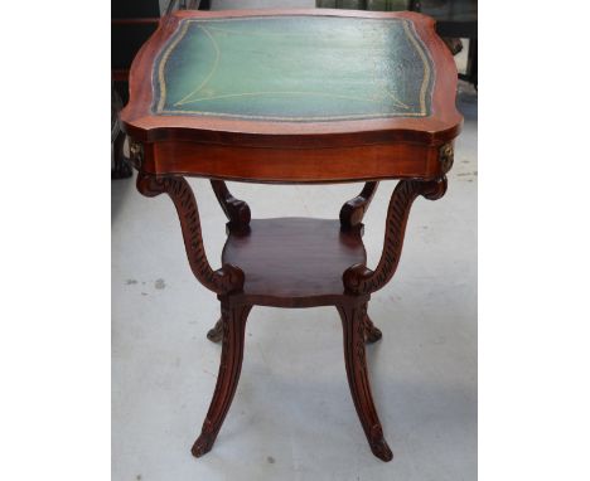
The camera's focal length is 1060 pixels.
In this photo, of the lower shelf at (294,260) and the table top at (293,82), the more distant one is the lower shelf.
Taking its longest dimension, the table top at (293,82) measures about 0.53 meters.
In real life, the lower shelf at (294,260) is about 0.28 meters long.
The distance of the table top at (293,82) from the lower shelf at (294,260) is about 0.42 meters.
